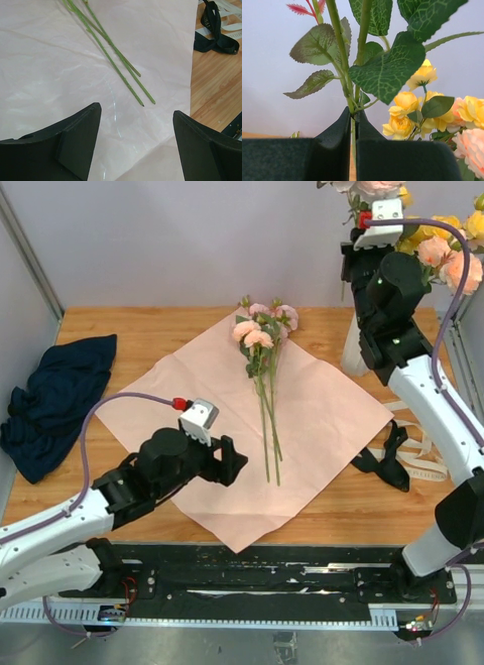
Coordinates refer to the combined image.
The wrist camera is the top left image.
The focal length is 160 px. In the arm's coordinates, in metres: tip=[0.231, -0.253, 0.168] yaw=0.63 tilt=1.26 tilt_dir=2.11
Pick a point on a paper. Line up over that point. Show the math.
Paper: at (29, 67)
Going straight down, the gripper lands at: (111, 132)
Gap right in the image: about -0.152 m
Gap up in the image: about 0.101 m
Image right, in the arm's axes = (cos(yaw), sin(yaw)) = (cos(0.63), sin(0.63)) = (0.808, 0.589)
Image up, in the arm's axes = (-sin(yaw), cos(yaw)) = (-0.589, 0.808)
Move = gap right * image right + gap up * image up = -0.152 * (0.808, 0.589) + 0.101 * (-0.589, 0.808) = (-0.182, -0.008) m
New position = tip + move = (0.231, -0.253) + (-0.182, -0.008) = (0.049, -0.261) m
Length of the move = sqrt((-0.182)^2 + (-0.008)^2) = 0.182 m
Already lined up (within 0.02 m)? 0.182 >= 0.02, so no
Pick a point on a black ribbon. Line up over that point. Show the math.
Black ribbon: at (215, 35)
Going straight down, the gripper lands at: (111, 132)
Gap right in the image: about 0.246 m
Gap up in the image: about 0.253 m
Image right, in the arm's axes = (cos(yaw), sin(yaw)) = (cos(0.63), sin(0.63)) = (0.808, 0.589)
Image up, in the arm's axes = (-sin(yaw), cos(yaw)) = (-0.589, 0.808)
Move = gap right * image right + gap up * image up = 0.246 * (0.808, 0.589) + 0.253 * (-0.589, 0.808) = (0.050, 0.349) m
New position = tip + move = (0.231, -0.253) + (0.050, 0.349) = (0.281, 0.096) m
Length of the move = sqrt(0.050^2 + 0.349^2) = 0.353 m
Already lined up (within 0.02 m)? 0.353 >= 0.02, so no
